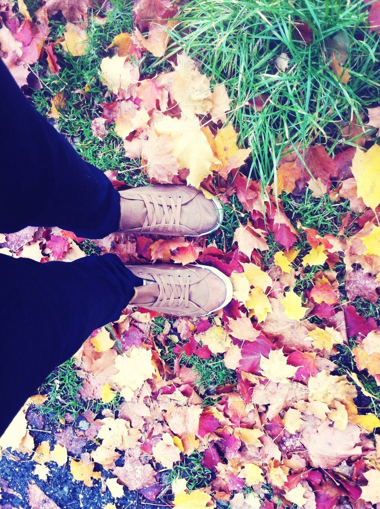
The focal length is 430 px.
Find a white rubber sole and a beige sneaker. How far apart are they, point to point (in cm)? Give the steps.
White rubber sole: at (225, 283), depth ~ 88.8 cm
Beige sneaker: at (181, 289), depth ~ 89.3 cm
Offset in the image plane ~ 9.3 cm
Depth offset = 89.3 - 88.8 = 0.5 cm
Straight-line distance = sqrt(offset in the image plane**2 + depth offset**2) = sqrt(9.3**2 + 0.5**2) = 9.3 cm
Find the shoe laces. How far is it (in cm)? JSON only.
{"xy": [161, 213], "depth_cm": 87.3}
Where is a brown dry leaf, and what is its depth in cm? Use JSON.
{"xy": [329, 442], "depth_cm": 84.0}
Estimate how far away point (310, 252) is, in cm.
85.3
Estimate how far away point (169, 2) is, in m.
0.823
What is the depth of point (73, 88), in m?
0.923
